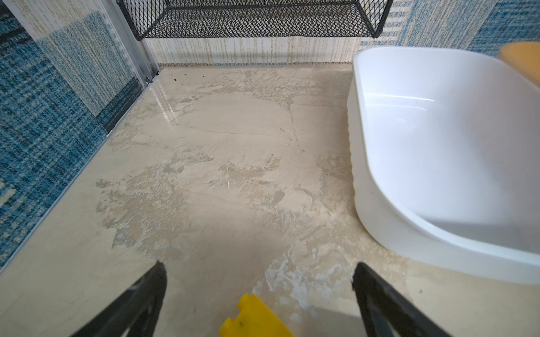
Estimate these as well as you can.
For a robot that picked up the shallow white plastic tub seen at x=445, y=109, which way would it carry it to reach the small yellow block seen at x=256, y=321, left or right in the frame?
A. left
B. right
A
So to get the small yellow block seen at x=256, y=321 to the shallow white plastic tub seen at x=445, y=109, are we moving it closer to the camera or farther from the camera?
A. farther
B. closer
A
Which vertical image direction should the gripper follow to keep its distance from the shallow white plastic tub seen at x=445, y=109?
A. down
B. up
A
To land on the small yellow block seen at x=256, y=321, should the shallow white plastic tub seen at x=445, y=109 move up or down on screen?
A. up
B. down
B
